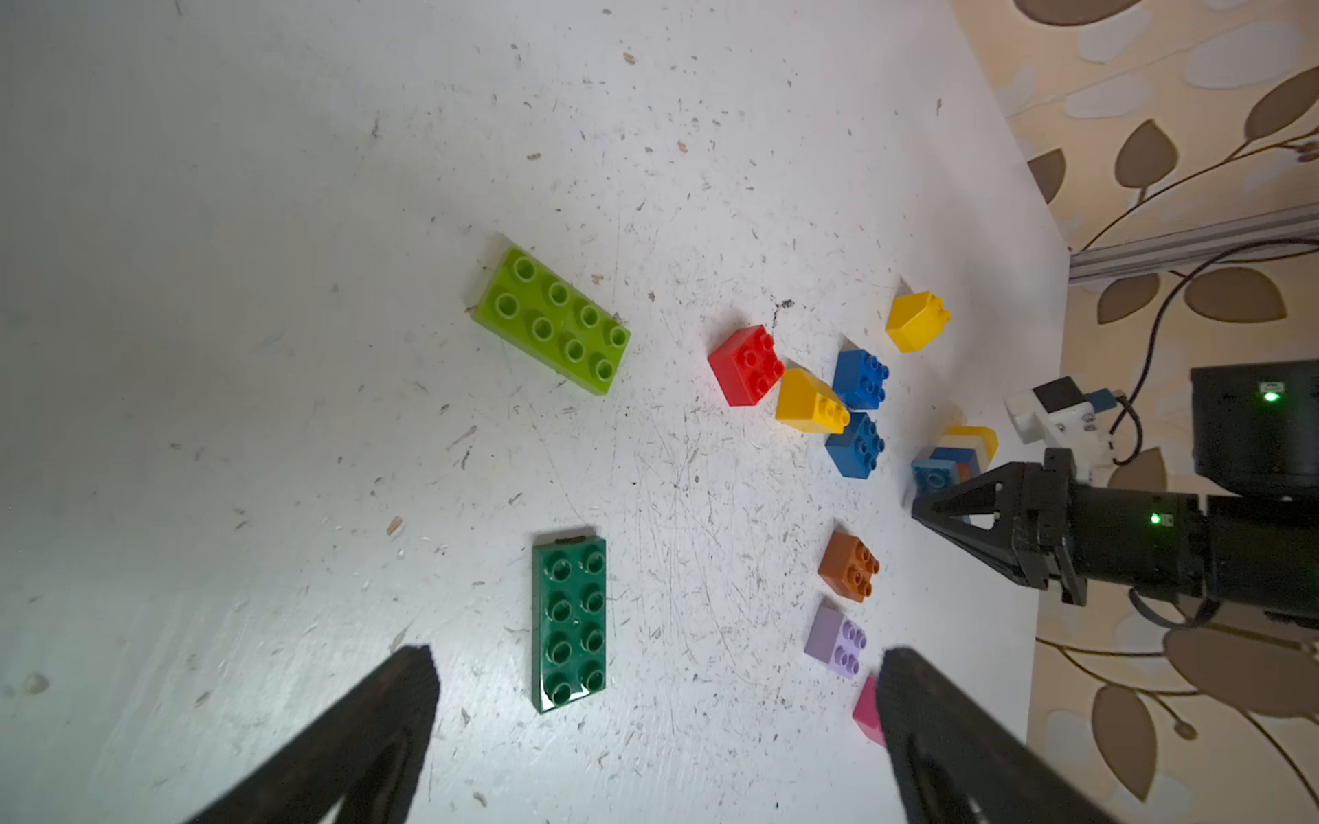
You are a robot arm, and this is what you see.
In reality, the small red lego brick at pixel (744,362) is 3.6 centimeters wide.
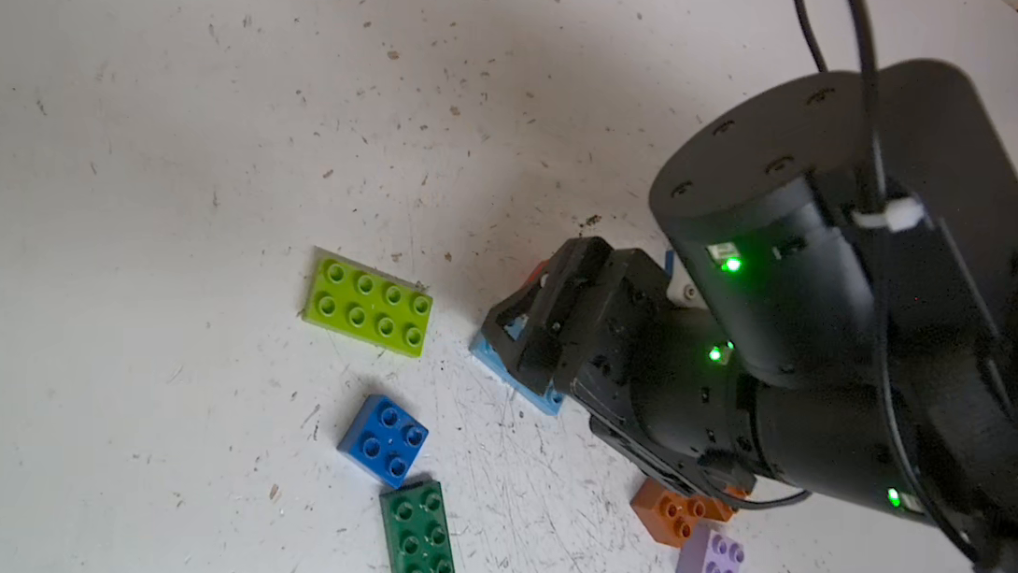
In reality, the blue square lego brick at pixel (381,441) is 3.6 centimeters wide.
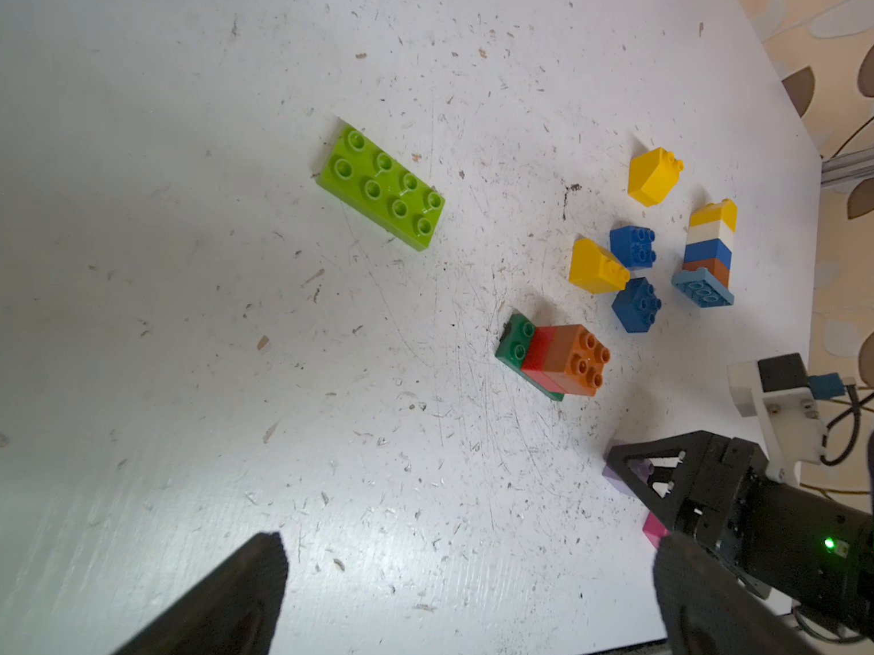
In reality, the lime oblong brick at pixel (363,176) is 3.4 centimeters wide.
